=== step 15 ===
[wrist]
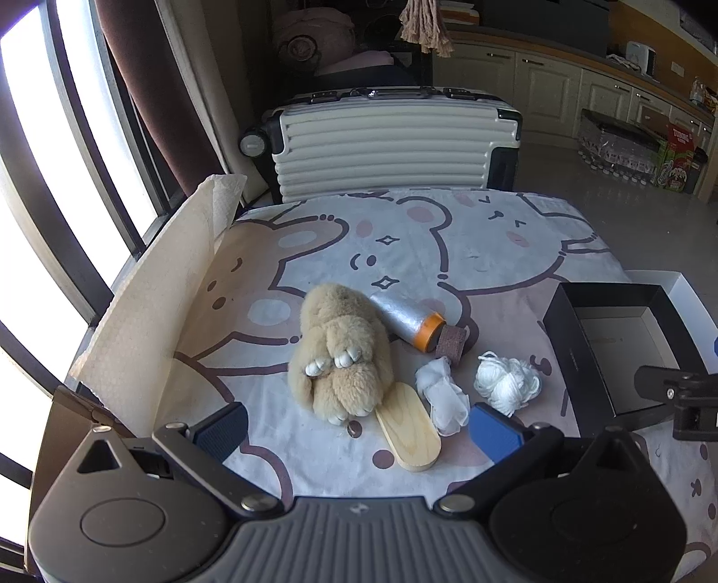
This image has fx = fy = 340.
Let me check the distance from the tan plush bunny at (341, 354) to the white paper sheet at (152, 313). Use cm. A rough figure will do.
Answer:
24 centimeters
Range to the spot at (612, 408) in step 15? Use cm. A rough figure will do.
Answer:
24 centimeters
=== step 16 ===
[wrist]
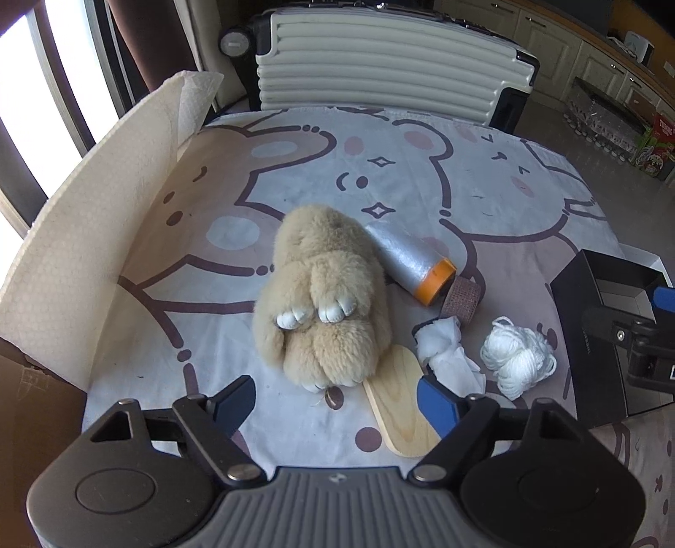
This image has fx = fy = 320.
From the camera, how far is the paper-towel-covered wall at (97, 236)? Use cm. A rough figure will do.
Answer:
24 centimeters
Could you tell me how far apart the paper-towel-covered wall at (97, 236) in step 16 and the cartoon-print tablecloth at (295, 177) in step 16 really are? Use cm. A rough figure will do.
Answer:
25 centimeters
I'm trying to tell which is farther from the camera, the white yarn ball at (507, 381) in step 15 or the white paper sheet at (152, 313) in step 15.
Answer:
the white paper sheet
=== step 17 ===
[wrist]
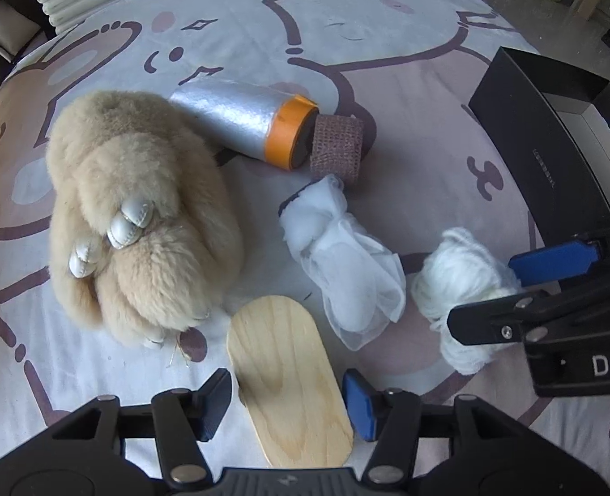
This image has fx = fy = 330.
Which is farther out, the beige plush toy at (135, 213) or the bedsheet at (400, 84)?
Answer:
the bedsheet
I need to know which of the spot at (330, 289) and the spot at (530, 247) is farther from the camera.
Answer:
the spot at (530, 247)
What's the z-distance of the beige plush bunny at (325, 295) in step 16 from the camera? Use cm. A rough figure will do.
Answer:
21 centimeters
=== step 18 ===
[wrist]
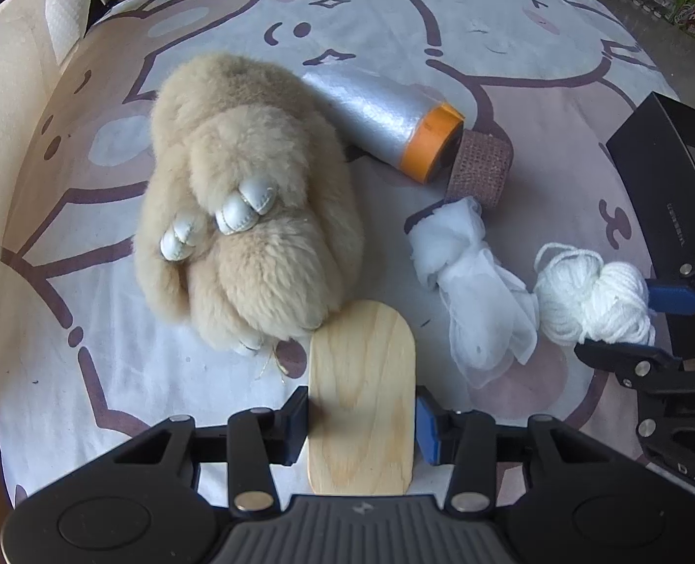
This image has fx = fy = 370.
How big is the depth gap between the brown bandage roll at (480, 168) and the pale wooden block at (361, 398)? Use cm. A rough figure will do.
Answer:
3 centimeters
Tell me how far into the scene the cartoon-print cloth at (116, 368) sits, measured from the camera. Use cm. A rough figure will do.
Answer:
17 centimeters
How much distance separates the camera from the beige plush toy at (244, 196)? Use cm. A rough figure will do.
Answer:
13 centimeters
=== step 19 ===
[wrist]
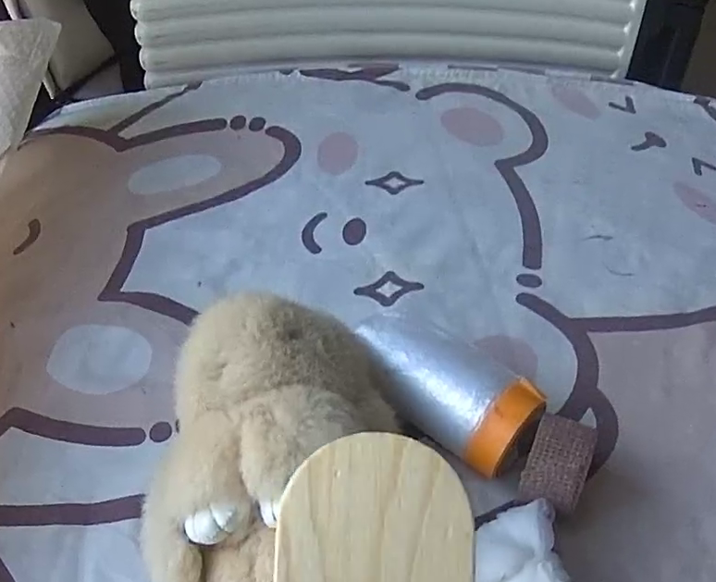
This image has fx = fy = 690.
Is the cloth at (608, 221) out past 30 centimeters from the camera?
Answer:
yep
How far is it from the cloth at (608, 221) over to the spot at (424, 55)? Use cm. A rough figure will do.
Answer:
23 centimeters
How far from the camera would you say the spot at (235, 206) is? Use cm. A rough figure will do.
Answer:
45 centimeters
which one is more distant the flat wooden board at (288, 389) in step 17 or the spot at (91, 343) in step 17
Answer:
the spot at (91, 343) in step 17
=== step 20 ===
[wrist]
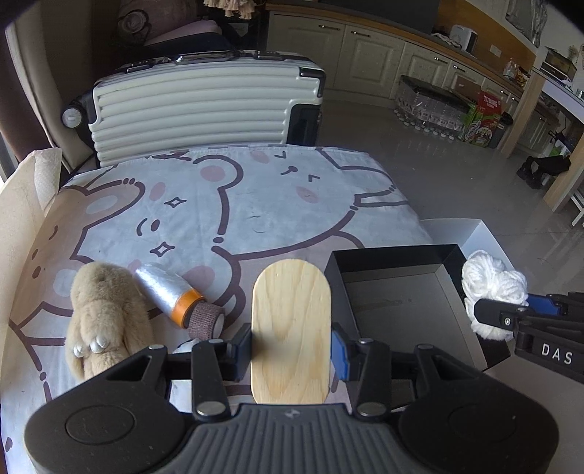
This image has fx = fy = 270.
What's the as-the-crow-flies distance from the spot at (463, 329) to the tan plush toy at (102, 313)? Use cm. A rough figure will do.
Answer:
45 centimeters
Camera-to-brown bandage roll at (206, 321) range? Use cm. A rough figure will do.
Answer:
26 centimeters
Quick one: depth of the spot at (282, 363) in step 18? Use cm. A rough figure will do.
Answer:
18 centimeters
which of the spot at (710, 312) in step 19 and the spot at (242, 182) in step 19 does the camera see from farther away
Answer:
the spot at (242, 182) in step 19
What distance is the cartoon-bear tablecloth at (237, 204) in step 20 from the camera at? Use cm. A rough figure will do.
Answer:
43 centimeters
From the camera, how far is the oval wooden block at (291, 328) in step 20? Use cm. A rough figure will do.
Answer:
14 centimeters
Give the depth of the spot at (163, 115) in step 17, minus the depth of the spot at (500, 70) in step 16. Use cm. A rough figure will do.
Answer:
-20 centimeters
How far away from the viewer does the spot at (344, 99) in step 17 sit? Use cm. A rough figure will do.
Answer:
24 centimeters
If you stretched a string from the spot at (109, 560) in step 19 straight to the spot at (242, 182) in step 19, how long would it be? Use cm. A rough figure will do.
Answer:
27 centimeters
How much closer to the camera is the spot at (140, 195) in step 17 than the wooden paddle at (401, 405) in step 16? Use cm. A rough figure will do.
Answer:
10 centimeters
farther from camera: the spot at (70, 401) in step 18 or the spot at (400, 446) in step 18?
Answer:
the spot at (70, 401) in step 18
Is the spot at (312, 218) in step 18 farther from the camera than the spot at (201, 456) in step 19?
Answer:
nope
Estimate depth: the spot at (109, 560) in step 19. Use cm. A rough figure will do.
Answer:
28 centimeters
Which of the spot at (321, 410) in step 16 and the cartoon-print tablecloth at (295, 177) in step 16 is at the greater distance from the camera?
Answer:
the cartoon-print tablecloth at (295, 177) in step 16
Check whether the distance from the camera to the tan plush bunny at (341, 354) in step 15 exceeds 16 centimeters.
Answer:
yep
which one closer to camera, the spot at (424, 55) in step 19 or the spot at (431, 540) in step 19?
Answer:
the spot at (431, 540) in step 19
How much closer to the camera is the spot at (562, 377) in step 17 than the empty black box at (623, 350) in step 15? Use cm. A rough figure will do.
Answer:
28 centimeters
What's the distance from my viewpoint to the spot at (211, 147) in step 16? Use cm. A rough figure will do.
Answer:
42 centimeters
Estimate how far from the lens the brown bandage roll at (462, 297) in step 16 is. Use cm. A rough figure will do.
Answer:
25 centimeters
